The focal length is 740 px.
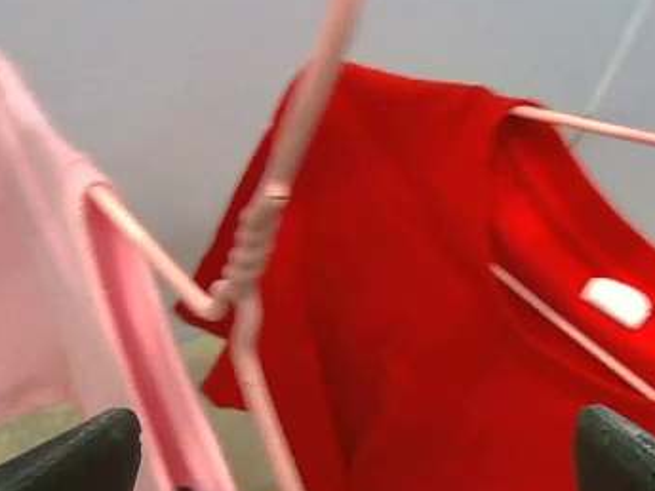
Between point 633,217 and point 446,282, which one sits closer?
point 446,282

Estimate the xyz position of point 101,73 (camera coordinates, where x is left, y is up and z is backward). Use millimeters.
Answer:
(145, 110, -502)

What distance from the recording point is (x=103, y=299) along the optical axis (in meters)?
0.22

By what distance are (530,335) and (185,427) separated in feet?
0.60

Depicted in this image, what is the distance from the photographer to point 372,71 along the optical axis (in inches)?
13.85

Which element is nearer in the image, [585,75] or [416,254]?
[416,254]

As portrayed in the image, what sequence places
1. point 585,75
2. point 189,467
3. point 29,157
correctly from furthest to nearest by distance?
point 585,75 → point 29,157 → point 189,467

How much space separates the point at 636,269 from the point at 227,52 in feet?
1.12

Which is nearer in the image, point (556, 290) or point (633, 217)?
point (556, 290)

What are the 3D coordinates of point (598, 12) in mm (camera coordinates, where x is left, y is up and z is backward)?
(-277, 238, -749)

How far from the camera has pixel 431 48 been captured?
25.64 inches

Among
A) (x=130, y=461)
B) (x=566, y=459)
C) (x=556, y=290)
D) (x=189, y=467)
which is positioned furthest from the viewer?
(x=566, y=459)

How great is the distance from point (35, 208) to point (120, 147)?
290 mm

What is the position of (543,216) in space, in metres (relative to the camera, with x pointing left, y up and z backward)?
(-0.095, 0.013, -0.321)

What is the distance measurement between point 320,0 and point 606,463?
488mm

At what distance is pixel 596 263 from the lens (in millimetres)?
313

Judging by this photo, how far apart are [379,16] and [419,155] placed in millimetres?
288

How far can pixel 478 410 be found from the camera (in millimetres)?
381

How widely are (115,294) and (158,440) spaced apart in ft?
0.15

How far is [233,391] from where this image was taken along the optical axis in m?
0.45

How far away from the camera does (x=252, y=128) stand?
603 millimetres

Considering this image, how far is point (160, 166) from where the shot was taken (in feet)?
1.90

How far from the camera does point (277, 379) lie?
1.479 feet
